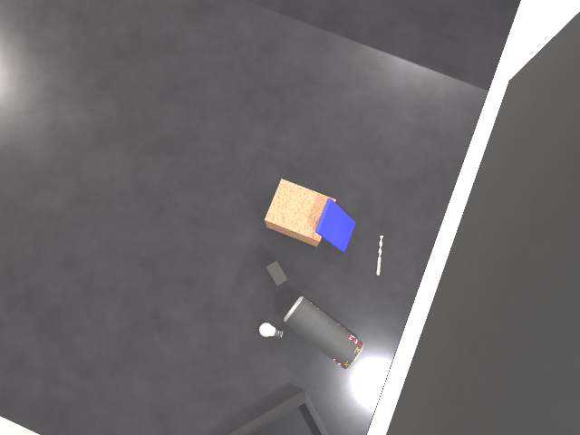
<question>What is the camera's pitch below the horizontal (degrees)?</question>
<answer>80</answer>
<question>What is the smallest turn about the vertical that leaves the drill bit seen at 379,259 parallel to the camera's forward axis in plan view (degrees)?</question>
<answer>8</answer>
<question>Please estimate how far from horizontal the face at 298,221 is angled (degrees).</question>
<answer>0</answer>
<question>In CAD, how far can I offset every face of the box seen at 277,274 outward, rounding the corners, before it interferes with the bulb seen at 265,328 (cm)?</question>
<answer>6.4</answer>
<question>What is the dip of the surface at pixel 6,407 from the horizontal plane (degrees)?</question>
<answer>0</answer>
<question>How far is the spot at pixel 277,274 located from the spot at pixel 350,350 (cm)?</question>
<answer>17.0</answer>
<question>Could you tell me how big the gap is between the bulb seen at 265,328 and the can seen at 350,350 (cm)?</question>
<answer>1.6</answer>
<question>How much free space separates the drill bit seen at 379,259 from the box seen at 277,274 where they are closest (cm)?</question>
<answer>15.8</answer>
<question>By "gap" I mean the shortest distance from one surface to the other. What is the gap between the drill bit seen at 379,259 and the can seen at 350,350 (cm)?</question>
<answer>11.2</answer>
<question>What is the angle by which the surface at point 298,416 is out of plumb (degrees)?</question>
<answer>90</answer>
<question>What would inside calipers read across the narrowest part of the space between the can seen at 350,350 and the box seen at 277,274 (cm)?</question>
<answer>3.5</answer>
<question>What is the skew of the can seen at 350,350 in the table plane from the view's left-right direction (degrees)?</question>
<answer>37</answer>
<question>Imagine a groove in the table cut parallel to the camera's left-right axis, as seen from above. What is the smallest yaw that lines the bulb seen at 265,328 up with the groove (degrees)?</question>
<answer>16</answer>
